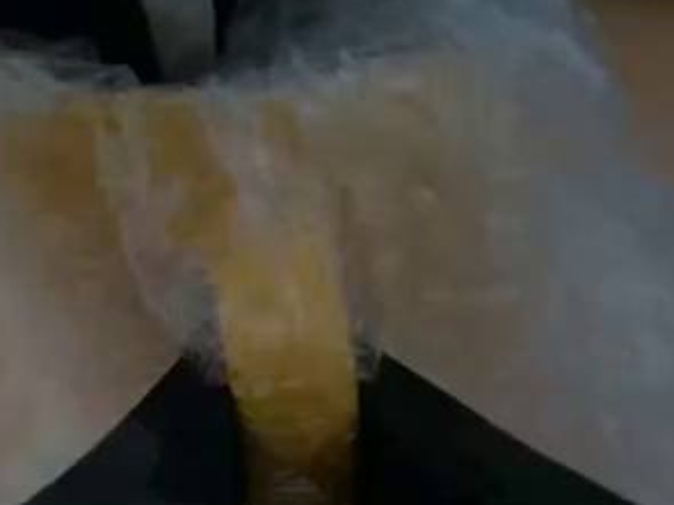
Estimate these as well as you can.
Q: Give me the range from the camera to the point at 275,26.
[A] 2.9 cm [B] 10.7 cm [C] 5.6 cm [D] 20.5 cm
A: B
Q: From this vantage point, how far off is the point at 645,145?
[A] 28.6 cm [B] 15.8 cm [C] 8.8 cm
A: A
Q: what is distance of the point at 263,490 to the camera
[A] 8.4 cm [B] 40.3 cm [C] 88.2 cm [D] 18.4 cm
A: A
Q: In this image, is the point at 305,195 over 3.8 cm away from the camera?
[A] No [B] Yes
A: B
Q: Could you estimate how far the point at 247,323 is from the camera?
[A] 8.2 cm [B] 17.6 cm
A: A
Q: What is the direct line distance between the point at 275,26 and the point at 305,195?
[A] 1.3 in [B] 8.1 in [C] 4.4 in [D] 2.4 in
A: A
